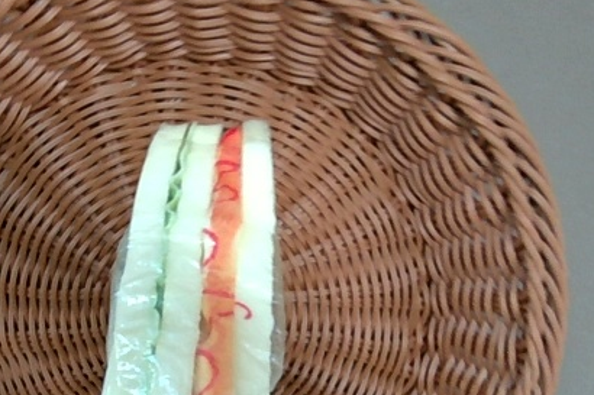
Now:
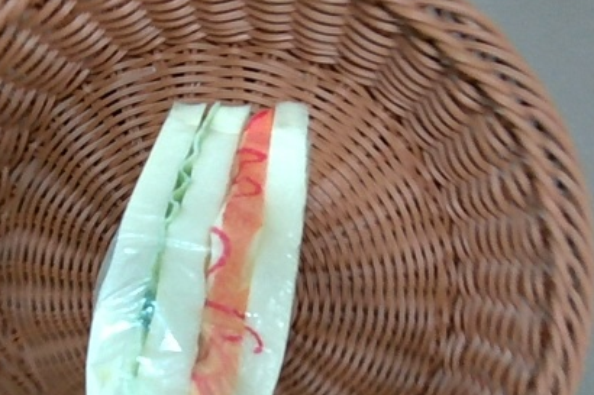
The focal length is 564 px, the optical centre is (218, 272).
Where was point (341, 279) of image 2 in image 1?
[319, 299]
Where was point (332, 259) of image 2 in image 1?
[311, 278]
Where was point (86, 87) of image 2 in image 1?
[62, 99]
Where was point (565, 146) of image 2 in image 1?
[537, 166]
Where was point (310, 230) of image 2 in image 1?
[289, 248]
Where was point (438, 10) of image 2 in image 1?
[417, 33]
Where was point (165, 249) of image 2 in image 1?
[165, 245]
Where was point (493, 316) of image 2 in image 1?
[467, 334]
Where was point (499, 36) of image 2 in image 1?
[474, 59]
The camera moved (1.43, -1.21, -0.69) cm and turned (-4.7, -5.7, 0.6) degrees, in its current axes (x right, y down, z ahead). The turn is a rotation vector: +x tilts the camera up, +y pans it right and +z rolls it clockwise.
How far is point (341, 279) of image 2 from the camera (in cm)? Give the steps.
Same point in image 1: (319, 299)
Lens distortion: small
Without the rotation = (319, 299) rotated by (4.7, 5.7, -0.6) degrees = (378, 251)
Disparity in x = 378 - 341 = 37 px
Pixels from centre = 378 - 218 = 160 px
Depth = (focal length * move right - pixels from centre * move ahead) / disparity = (564 * 1.43 - 160 * (-0.69)) / 37 = (806.52 - (-110.4)) / 37 = 916.92 / 37 = 24.8 cm
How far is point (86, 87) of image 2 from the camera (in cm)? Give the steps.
Same point in image 1: (62, 99)
Lens distortion: small
Without the rotation = (62, 99) rotated by (4.7, 5.7, -0.6) degrees = (115, 53)
Disparity in y = 53 - 87 = -34 px
Pixels from centre = 53 - 272 = -219 px
Depth = (focal length * move down - pixels from centre * move ahead) / disparity = (564 * (-1.21) - (-219) * (-0.69)) / (-34) = (-682.44 - 151.11) / (-34) = -833.55 / (-34) = 24.5 cm
